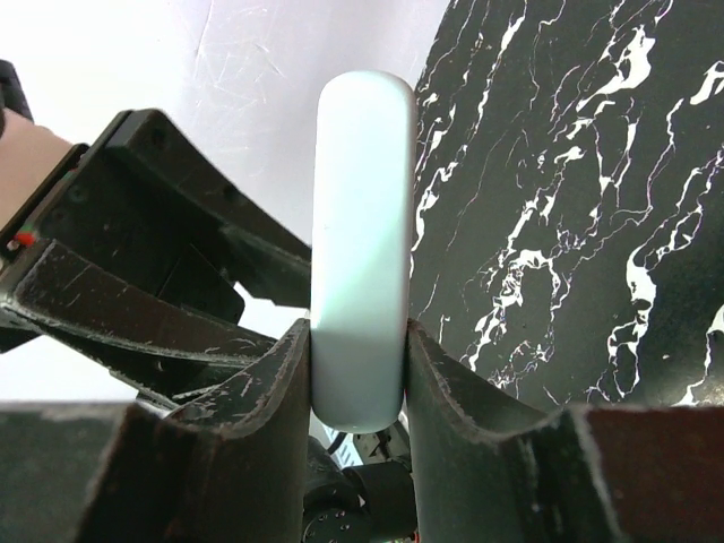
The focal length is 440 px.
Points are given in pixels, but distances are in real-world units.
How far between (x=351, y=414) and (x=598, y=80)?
29.2cm

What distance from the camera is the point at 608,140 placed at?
28.7 centimetres

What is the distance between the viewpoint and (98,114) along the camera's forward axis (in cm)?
42.4

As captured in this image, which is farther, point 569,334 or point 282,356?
point 569,334

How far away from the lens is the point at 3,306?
120 mm

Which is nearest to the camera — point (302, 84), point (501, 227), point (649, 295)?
point (649, 295)

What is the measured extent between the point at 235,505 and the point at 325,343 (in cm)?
6.7

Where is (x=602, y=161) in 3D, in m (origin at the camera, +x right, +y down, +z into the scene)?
(0.155, -0.076, 0.289)

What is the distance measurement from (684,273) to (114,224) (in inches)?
10.93

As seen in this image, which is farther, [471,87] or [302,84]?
[302,84]

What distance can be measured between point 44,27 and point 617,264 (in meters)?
0.489

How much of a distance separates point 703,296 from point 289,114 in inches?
16.37

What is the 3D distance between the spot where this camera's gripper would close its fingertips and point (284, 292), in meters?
0.064

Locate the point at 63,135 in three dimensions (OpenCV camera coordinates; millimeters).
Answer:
(-292, -136, 422)

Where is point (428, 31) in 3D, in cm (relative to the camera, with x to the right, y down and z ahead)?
(6.7, -26.5, 47.5)

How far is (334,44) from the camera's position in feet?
1.536

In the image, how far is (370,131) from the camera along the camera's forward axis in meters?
0.118

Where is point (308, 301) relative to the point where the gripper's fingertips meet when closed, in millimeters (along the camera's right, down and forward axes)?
(-25, -8, 52)

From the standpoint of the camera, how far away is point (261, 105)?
18.70 inches

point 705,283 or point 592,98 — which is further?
point 592,98

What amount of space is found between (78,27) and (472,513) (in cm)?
48.7

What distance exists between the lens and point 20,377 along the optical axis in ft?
1.832

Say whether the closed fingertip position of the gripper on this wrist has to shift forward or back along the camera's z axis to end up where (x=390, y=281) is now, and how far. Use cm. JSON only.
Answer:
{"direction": "back", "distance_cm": 2.6}

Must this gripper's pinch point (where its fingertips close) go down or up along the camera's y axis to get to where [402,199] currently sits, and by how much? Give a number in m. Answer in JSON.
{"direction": "up", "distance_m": 0.040}

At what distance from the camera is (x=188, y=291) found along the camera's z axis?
184mm

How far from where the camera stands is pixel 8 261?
0.136m

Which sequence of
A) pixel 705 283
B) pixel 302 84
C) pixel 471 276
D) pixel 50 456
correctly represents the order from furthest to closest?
pixel 302 84 → pixel 471 276 → pixel 705 283 → pixel 50 456
